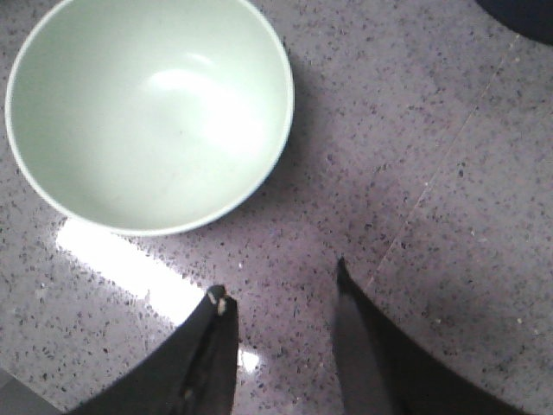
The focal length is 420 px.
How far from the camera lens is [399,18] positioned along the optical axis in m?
0.27

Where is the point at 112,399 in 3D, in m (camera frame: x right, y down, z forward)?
(-0.025, 0.031, 0.066)

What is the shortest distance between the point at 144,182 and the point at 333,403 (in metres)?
0.16

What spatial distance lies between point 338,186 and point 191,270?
0.10 m

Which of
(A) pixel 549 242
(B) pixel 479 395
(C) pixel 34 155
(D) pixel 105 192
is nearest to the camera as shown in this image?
(B) pixel 479 395

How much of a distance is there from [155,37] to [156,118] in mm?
44

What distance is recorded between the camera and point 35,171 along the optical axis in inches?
7.40

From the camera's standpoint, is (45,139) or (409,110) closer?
(45,139)

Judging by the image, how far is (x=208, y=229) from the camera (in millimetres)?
242

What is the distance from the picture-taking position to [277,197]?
246 millimetres

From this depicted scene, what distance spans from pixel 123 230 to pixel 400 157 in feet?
0.52

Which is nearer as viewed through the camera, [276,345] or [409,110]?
[276,345]

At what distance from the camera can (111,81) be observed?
23.4 centimetres

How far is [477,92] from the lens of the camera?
256 millimetres

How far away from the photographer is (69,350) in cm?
23.3

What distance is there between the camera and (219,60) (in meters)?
0.23

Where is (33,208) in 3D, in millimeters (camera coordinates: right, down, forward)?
(-138, 6, 247)

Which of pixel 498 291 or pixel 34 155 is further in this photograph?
pixel 498 291

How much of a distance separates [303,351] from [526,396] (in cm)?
12.0

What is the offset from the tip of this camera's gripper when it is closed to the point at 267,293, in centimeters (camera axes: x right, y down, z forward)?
(-0.7, 2.1, 12.0)

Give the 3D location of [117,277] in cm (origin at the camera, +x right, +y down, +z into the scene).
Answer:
(-8.7, 4.4, 23.9)

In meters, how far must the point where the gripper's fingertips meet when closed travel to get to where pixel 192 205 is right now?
0.12

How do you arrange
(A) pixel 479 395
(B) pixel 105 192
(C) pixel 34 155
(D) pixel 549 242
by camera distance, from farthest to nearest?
(D) pixel 549 242
(B) pixel 105 192
(C) pixel 34 155
(A) pixel 479 395

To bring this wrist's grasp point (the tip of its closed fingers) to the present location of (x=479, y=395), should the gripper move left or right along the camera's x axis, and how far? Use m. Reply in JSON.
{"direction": "right", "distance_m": 0.028}

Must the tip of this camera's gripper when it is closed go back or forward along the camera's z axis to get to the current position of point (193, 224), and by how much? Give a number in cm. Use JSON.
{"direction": "forward", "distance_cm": 6.6}

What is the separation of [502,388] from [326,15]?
9.24 inches

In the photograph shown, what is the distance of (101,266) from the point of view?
24.0 cm
